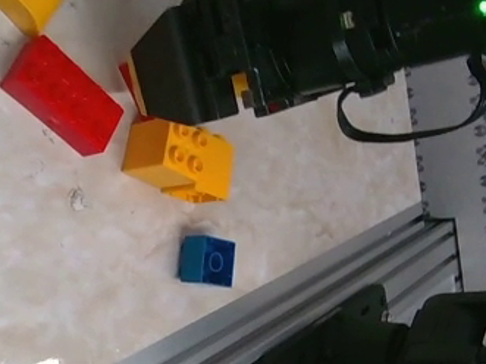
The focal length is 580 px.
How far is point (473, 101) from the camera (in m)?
0.67
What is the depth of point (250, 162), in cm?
44.7
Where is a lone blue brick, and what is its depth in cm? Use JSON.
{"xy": [207, 259], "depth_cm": 38.4}
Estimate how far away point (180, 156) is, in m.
0.34
